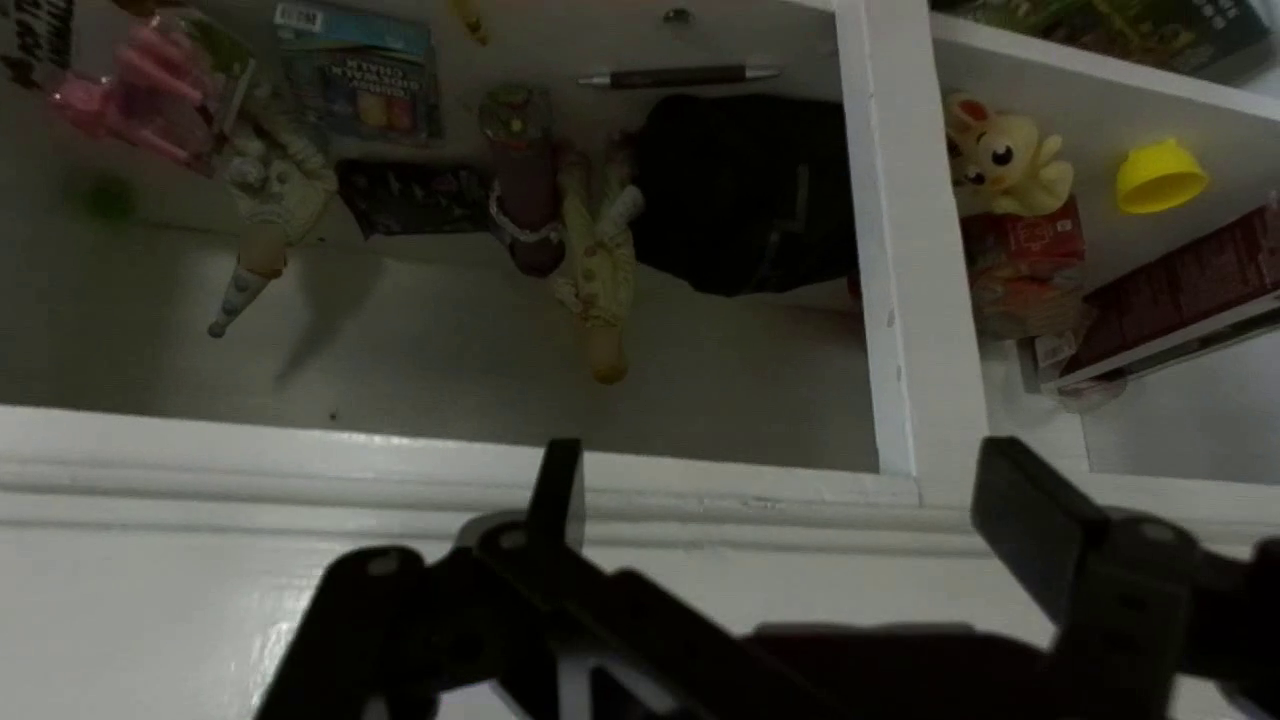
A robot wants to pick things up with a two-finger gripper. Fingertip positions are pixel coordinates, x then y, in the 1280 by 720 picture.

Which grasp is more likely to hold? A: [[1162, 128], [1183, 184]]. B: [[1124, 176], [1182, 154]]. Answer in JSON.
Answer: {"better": "A", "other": "too_narrow"}

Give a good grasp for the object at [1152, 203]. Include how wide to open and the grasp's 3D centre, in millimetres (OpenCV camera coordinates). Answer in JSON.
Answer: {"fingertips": [[1095, 185], [1214, 143]], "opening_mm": 77, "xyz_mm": [390, -153, 564]}

